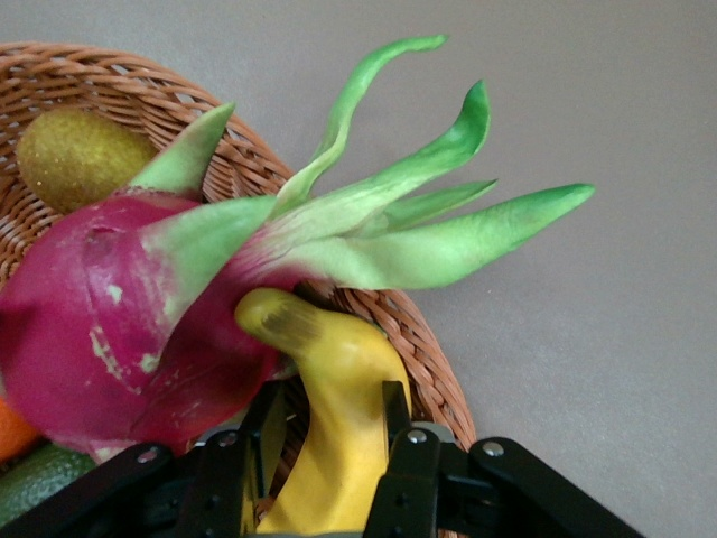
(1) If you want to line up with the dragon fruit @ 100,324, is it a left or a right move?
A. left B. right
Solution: A
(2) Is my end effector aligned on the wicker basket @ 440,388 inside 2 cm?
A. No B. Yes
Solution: A
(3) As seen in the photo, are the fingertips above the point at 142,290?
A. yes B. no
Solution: B
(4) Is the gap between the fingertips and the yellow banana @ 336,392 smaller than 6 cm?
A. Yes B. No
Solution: A
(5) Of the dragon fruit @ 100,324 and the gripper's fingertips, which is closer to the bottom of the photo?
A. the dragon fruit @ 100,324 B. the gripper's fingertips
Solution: B
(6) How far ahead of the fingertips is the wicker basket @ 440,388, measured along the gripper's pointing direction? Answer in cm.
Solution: 1.4 cm
